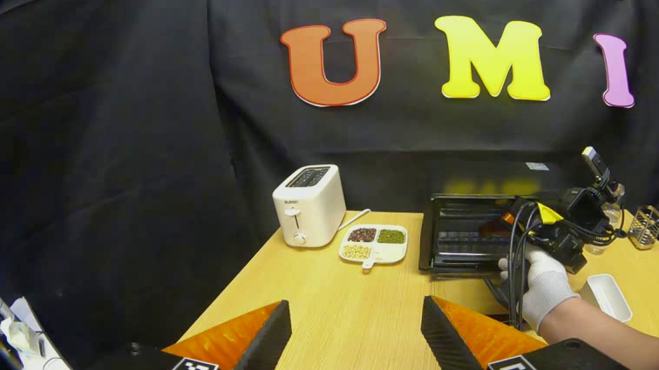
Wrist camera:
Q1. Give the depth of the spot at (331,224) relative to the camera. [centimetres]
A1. 65.1

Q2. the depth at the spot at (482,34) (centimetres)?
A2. 56.4

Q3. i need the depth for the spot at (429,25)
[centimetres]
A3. 60.2

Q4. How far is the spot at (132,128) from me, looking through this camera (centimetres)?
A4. 56.0

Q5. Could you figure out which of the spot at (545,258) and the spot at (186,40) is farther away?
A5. spot at (186,40)

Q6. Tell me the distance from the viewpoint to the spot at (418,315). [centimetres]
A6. 40.1

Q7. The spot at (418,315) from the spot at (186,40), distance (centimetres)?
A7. 92.7

